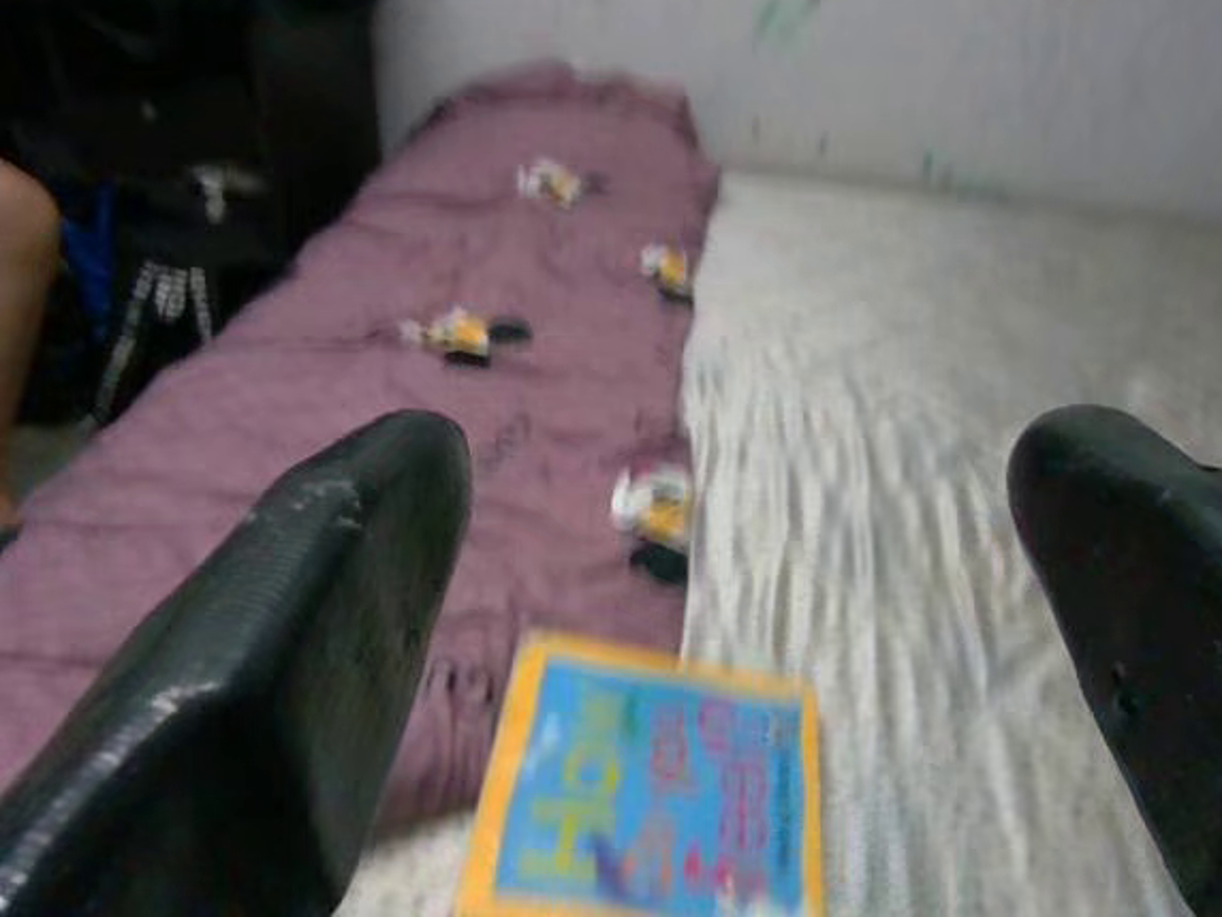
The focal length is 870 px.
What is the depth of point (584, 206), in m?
1.197
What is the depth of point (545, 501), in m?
0.674
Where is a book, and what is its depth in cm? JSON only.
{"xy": [650, 804], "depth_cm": 46.6}
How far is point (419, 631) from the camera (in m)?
0.088
